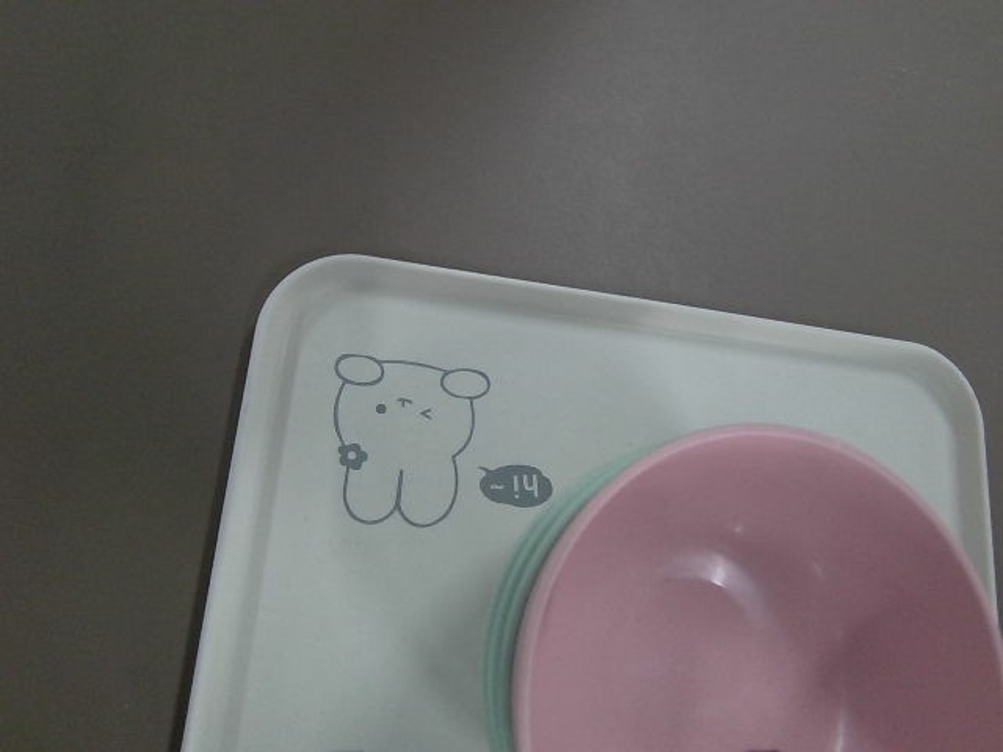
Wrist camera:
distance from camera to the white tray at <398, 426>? Approx. 27.7 cm
